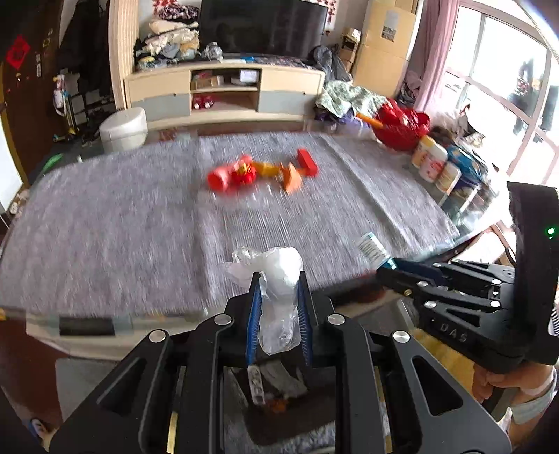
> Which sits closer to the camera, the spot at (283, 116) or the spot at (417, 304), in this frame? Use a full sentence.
Of the two, the spot at (283, 116) and the spot at (417, 304), the one nearest the camera is the spot at (417, 304).
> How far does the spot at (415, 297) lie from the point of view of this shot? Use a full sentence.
The spot at (415, 297) appears at a camera distance of 12.4 cm.
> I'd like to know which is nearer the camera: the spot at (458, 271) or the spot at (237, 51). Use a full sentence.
Between the spot at (458, 271) and the spot at (237, 51), the one that comes first in depth is the spot at (458, 271).
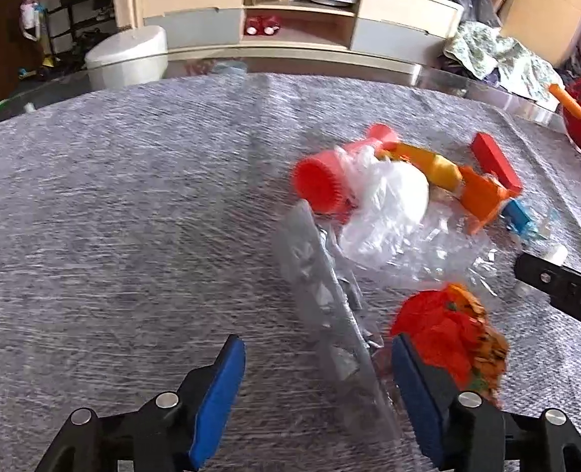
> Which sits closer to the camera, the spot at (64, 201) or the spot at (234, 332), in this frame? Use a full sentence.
Of the two, the spot at (64, 201) and the spot at (234, 332), the one nearest the camera is the spot at (234, 332).
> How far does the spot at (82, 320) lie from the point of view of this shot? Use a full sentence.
The spot at (82, 320) appears at a camera distance of 13.8 cm.
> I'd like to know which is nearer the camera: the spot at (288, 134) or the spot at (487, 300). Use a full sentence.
Between the spot at (288, 134) and the spot at (487, 300), the one that comes first in depth is the spot at (487, 300).
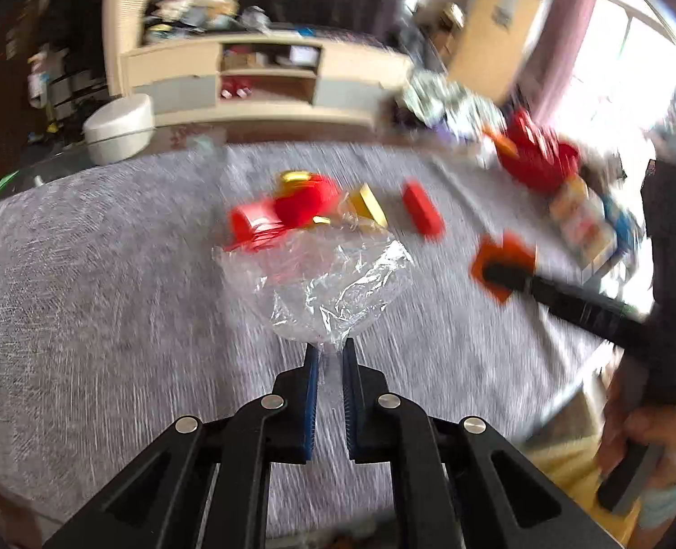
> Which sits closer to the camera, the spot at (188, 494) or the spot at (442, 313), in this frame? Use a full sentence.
Of the two, the spot at (188, 494) and the spot at (442, 313), the one nearest the camera is the spot at (188, 494).
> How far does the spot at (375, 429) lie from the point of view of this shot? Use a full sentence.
The spot at (375, 429) appears at a camera distance of 7.0 cm.
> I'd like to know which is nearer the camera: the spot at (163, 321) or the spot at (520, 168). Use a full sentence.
Between the spot at (163, 321) and the spot at (520, 168), the one that comes first in depth is the spot at (163, 321).
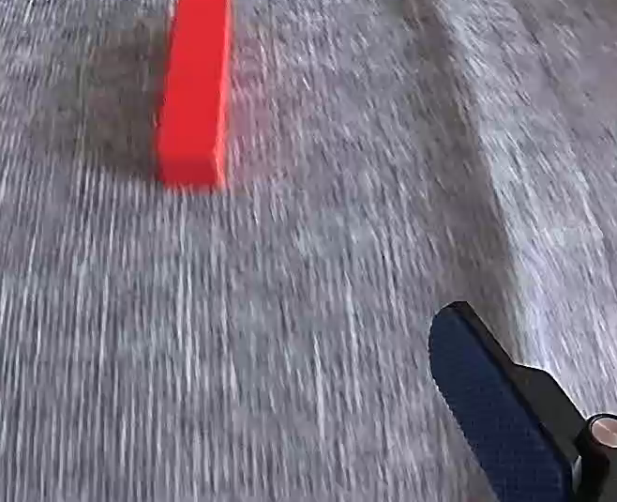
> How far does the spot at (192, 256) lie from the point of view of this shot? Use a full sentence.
The spot at (192, 256) appears at a camera distance of 17.7 cm.
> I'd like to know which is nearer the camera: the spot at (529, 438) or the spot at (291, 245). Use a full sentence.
Between the spot at (529, 438) and the spot at (291, 245), the one that comes first in depth is the spot at (529, 438).
